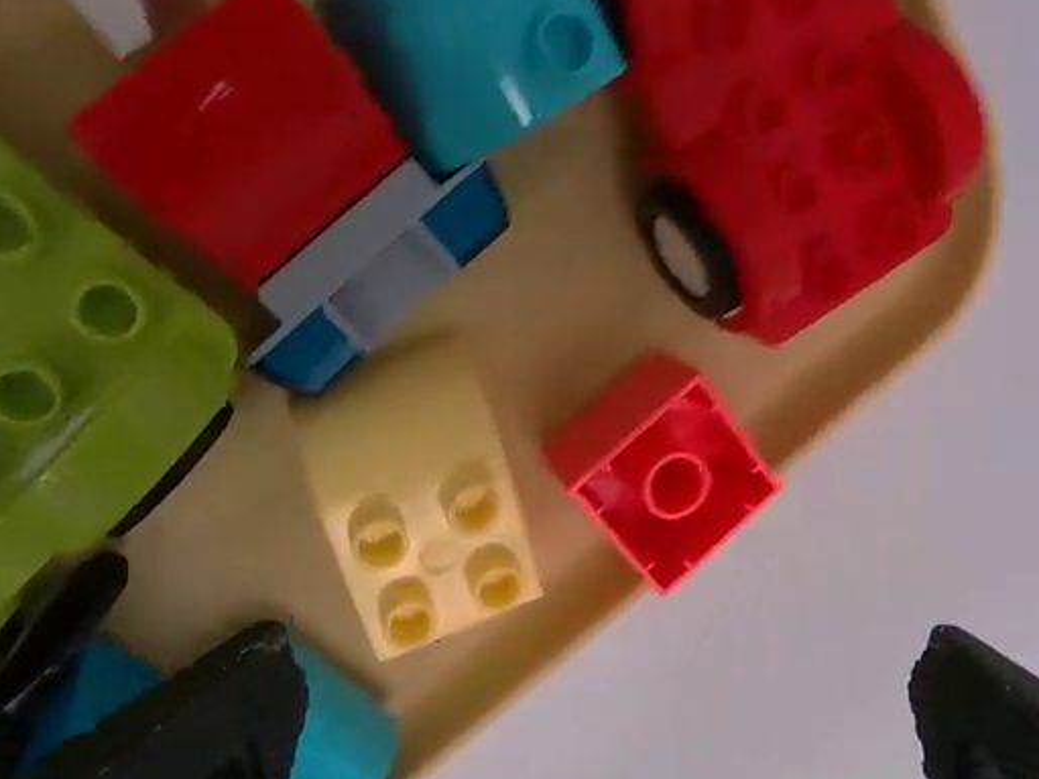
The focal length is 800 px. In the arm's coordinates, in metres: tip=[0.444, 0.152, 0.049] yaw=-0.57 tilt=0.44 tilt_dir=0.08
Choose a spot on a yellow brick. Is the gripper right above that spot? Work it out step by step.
Yellow brick: pixel (421, 495)
Spot straight below the gripper: (506, 526)
Error right in the image ≈ -0.015 m
Error up in the image ≈ 0.007 m
Image right, in the arm's axes = (cos(yaw), sin(yaw)) = (cos(-0.57), sin(-0.57)) = (0.842, -0.540)
Image up, in the arm's axes = (-sin(yaw), cos(yaw)) = (0.540, 0.842)
Move = error right × image right + error up × image up = -0.015 × (0.842, -0.540) + 0.007 × (0.540, 0.842) = (-0.009, 0.014) m
Target = tip + move = (0.444, 0.152) + (-0.009, 0.014) = (0.435, 0.166) m
Distance to move = √((-0.009)² + 0.014²) = 0.017 m
Lined up (within 0.02 m)? 0.017 < 0.02, so yes
